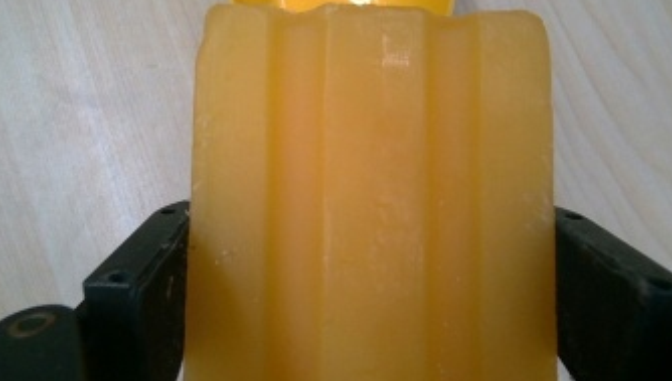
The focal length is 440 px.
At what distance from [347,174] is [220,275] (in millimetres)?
30

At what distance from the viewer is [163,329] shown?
0.236 ft

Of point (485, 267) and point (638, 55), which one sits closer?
point (485, 267)

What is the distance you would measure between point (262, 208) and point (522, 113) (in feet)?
0.17

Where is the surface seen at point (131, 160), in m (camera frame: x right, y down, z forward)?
(-0.087, -0.013, 0.181)

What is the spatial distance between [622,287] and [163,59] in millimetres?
183

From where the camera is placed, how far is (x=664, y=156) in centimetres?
19.6

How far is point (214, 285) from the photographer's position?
0.08m

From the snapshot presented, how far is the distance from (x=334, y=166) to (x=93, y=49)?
0.522ft

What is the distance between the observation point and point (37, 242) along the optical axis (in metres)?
0.17

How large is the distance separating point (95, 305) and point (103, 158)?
13.7 centimetres

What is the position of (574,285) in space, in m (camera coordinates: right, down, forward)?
(0.043, 0.017, 0.080)

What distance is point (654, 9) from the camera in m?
0.20

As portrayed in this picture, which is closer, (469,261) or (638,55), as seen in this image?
(469,261)

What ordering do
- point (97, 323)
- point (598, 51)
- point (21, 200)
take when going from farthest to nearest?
point (598, 51) → point (21, 200) → point (97, 323)

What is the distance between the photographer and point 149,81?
186 millimetres

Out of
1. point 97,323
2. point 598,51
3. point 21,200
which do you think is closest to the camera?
point 97,323

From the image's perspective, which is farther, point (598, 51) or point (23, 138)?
point (598, 51)

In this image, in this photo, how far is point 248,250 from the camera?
8.0cm

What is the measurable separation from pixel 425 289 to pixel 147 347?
4.8cm

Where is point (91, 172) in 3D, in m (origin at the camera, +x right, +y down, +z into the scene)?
(-0.103, -0.008, 0.179)

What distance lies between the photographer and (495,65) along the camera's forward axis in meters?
0.09

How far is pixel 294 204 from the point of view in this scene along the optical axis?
0.265 feet
